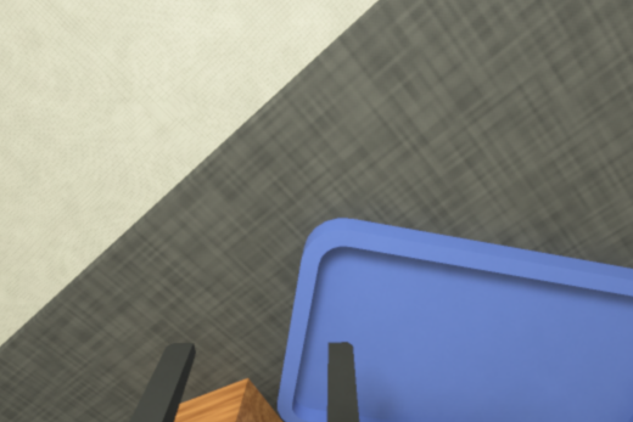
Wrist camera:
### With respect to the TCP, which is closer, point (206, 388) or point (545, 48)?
Point (206, 388)

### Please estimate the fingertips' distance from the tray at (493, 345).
Roughly 115 millimeters

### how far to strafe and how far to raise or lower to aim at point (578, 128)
108 millimeters right, then 42 millimeters up

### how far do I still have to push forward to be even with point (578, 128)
Roughly 60 millimeters

